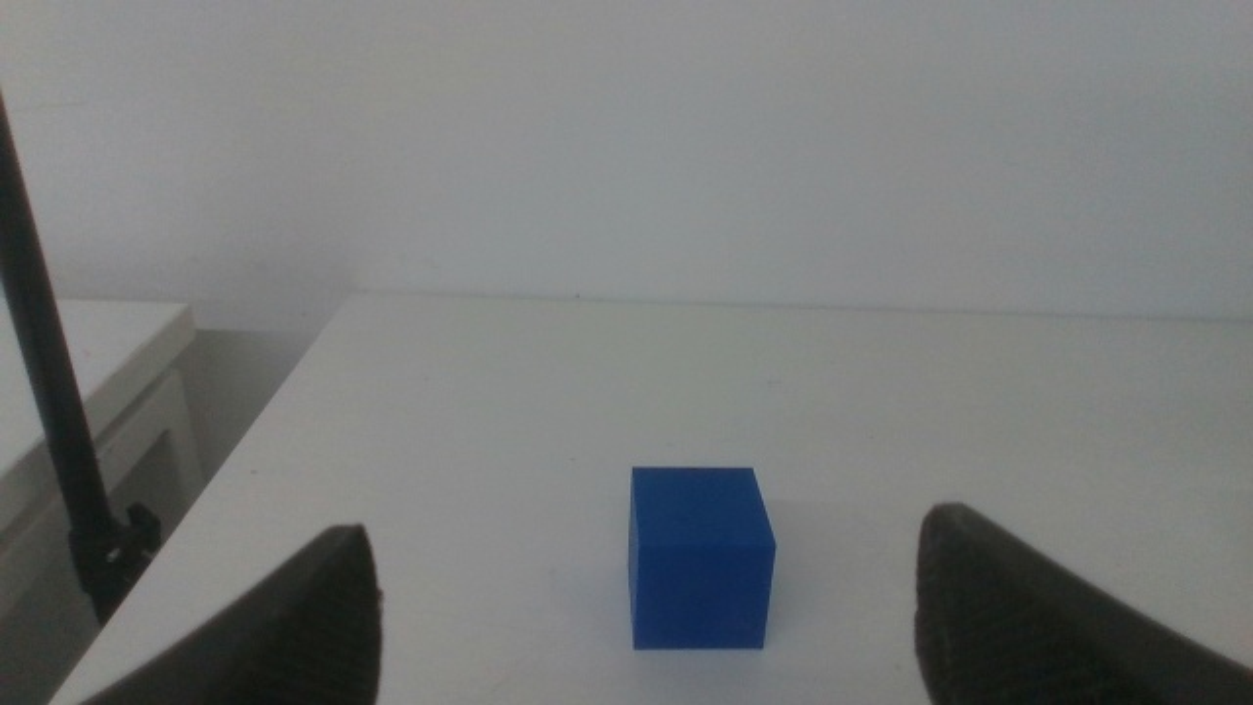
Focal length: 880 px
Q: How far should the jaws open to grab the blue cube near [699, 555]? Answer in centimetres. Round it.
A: 5
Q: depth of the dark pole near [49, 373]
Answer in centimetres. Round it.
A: 44
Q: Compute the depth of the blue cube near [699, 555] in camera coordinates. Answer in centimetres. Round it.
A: 32
